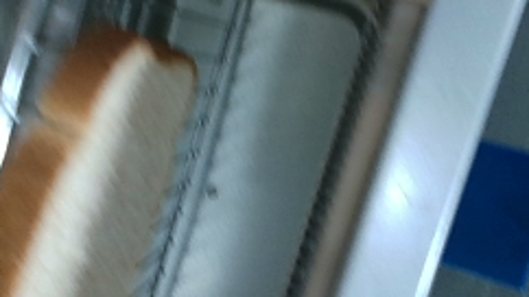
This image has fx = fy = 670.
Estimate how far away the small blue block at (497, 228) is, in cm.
24.5
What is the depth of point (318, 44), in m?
0.389
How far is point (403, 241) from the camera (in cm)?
17.1
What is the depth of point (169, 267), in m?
0.400
